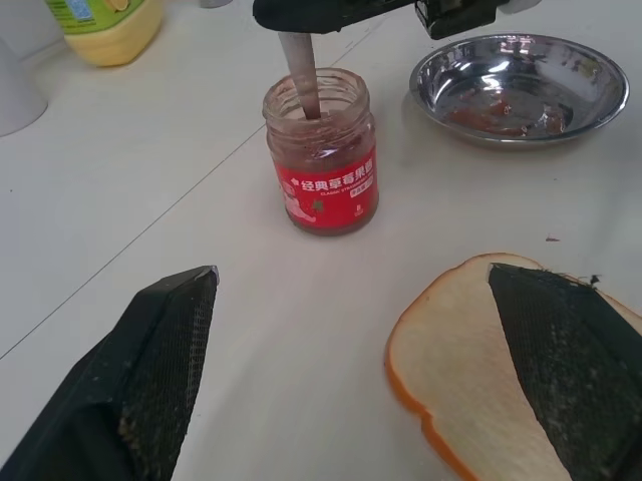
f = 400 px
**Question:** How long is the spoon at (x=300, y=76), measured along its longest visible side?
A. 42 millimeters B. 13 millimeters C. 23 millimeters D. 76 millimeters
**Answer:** A.

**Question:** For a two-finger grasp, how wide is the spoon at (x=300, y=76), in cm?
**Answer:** 1.3 centimeters

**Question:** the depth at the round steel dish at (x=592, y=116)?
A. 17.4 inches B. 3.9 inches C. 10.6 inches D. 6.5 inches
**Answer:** C.

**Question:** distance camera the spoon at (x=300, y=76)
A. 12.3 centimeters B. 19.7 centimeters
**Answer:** B.

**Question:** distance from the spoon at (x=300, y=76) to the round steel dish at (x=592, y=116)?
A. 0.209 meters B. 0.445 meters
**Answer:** A.

